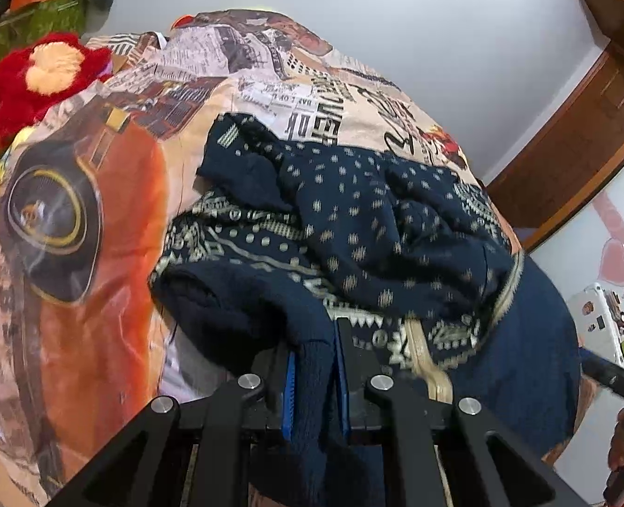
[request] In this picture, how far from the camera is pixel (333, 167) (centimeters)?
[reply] 32.2
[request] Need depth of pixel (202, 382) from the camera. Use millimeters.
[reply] 197
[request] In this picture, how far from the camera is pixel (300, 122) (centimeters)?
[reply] 40.7
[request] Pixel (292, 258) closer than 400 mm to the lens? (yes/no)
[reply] Yes
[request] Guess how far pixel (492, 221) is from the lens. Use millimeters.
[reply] 365
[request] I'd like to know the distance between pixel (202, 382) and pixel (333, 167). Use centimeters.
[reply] 26.2
